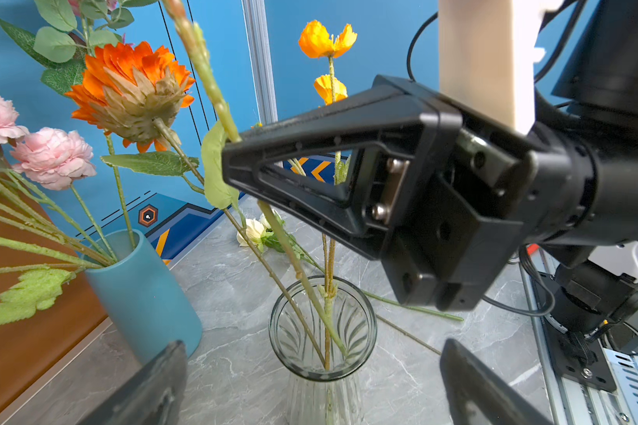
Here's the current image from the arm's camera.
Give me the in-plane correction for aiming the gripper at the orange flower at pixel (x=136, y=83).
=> Adjust 0.132 meters left and 0.077 meters up.
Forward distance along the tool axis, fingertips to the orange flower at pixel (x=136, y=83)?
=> Still 0.155 meters.
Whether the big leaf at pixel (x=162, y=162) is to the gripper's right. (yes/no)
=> No.
